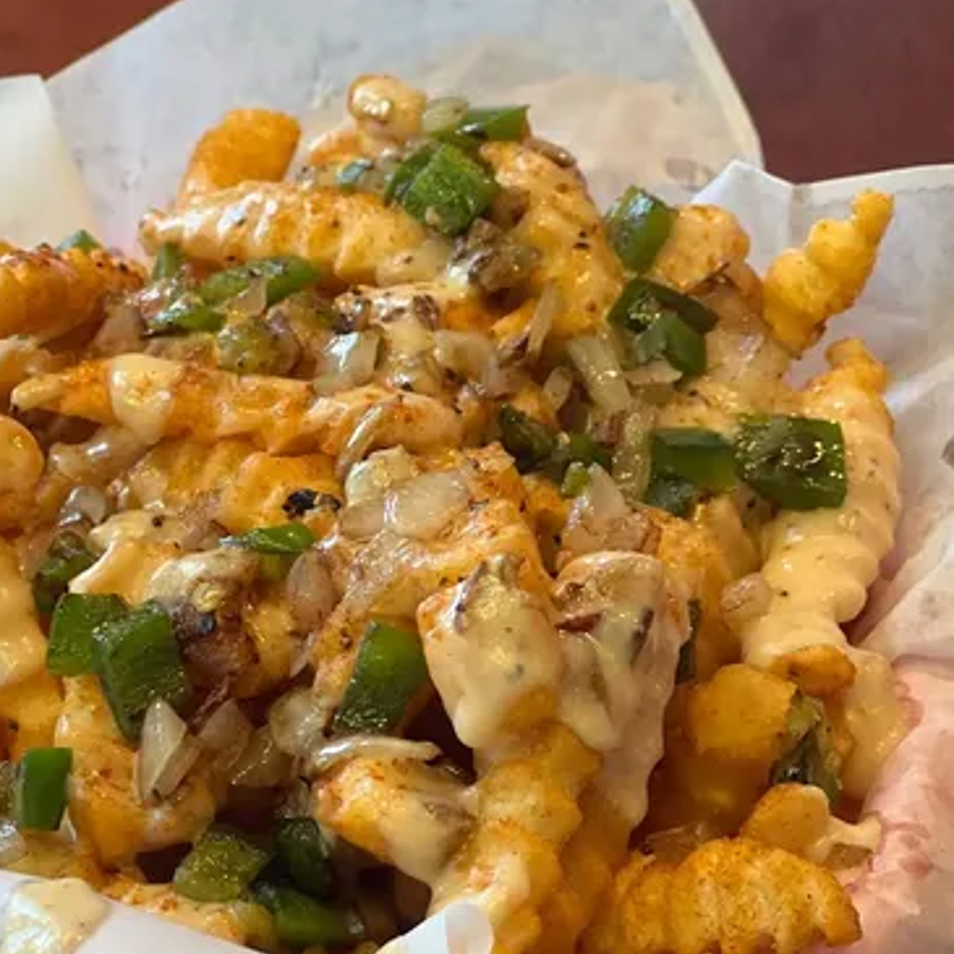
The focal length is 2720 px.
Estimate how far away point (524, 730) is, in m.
0.464
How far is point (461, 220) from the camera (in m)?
0.568
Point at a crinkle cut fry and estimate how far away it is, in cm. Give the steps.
Pixel: (239, 406)
Edge pixels: (19, 390), (474, 427)
Size in the image = √((474 − 19)² + (427 − 390)²) = 457 px
Real size ≈ 8.9 cm
Depth = focal length × real size / size in the image = 2720 × 8.9 / 457 = 53.0 cm
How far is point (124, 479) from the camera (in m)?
0.543
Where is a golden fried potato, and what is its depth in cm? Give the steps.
Pixel: (301, 231)
Edge pixels: (145, 215), (448, 246)
Size in the image = √((448 − 145)² + (246 − 215)²) = 305 px
Real size ≈ 6.5 cm
Depth = focal length × real size / size in the image = 2720 × 6.5 / 305 = 58.0 cm
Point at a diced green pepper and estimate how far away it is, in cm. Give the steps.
Pixel: (139, 665)
Edge pixels: (139, 607), (139, 735)
Size in the image = 735 − 607 = 128 px
Real size ≈ 2.3 cm
Depth = focal length × real size / size in the image = 2720 × 2.3 / 128 = 48.9 cm
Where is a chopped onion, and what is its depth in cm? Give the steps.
Pixel: (369, 751)
Edge pixels: (309, 756), (437, 746)
Size in the image = √((437 − 309)² + (756 − 746)²) = 128 px
Real size ≈ 2.3 cm
Depth = focal length × real size / size in the image = 2720 × 2.3 / 128 = 48.9 cm
